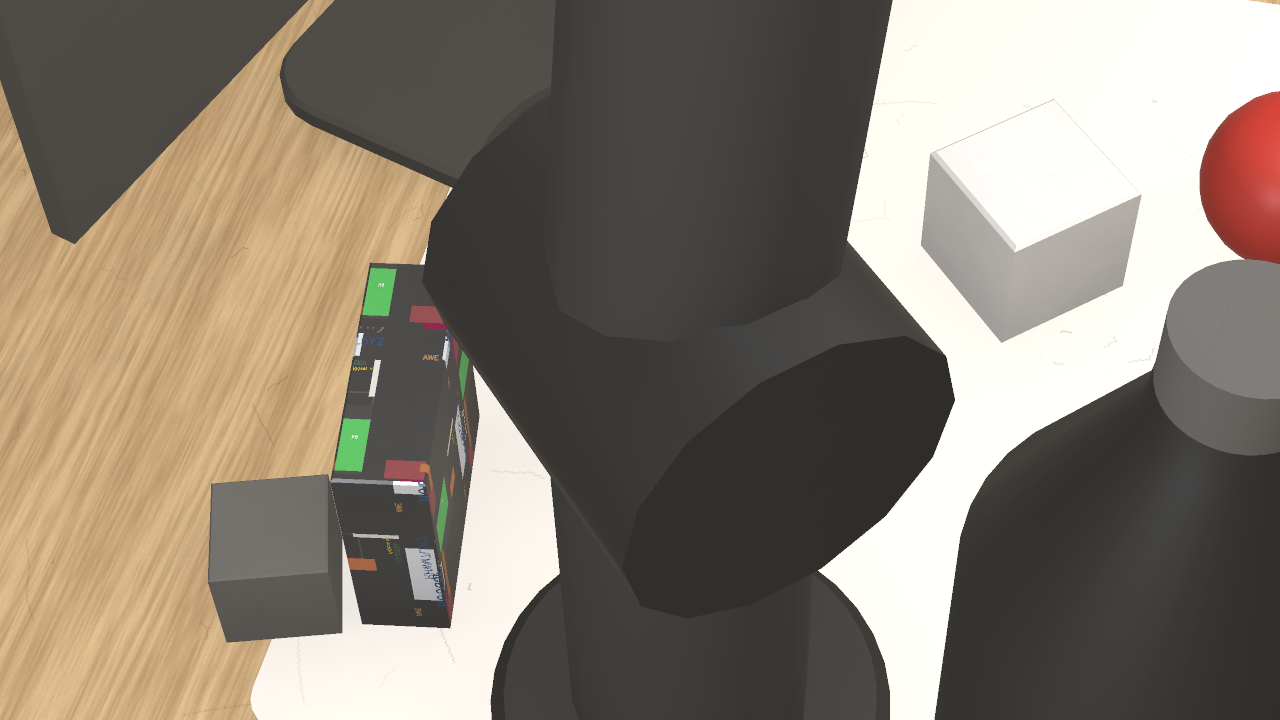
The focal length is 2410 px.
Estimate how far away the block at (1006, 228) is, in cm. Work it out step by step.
Actual size ≈ 7.2 cm
Edges: (935, 262), (1123, 174)
Apparent size = √((1123 - 935)² + (262 - 174)²) = 208 px
Distance = focal length × actual size / apparent size = 2410 × 7.2 / 208 = 83.4 cm
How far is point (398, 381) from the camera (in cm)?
69.6
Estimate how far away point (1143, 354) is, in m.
0.793
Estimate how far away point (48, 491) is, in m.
0.773
